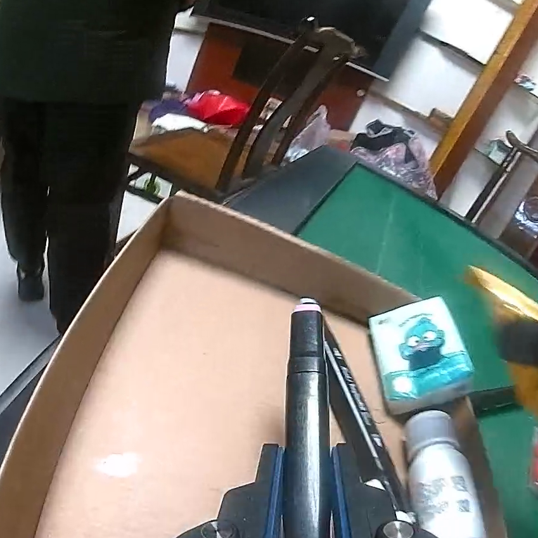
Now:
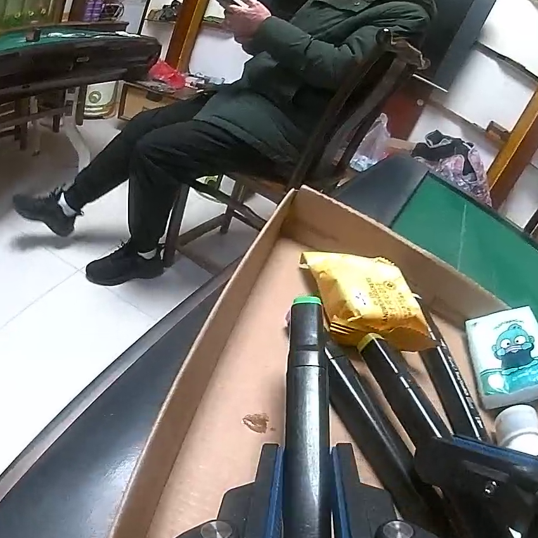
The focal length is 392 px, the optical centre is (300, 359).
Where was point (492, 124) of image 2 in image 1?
[435, 111]
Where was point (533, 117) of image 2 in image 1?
[476, 102]
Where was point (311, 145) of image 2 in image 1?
[234, 142]
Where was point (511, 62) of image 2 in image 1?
[454, 49]
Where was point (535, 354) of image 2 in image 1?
[446, 351]
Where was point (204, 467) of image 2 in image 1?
[62, 500]
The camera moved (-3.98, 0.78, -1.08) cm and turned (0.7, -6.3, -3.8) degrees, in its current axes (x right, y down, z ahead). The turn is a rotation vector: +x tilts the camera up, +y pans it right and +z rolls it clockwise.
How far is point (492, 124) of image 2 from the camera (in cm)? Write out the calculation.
In image 1: (435, 111)
Lens distortion: too large to triangulate
Depth by eye ≈ 164.1 cm
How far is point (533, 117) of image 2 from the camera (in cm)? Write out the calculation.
In image 1: (476, 102)
Lens distortion: too large to triangulate
Depth by eye ≈ 147.4 cm
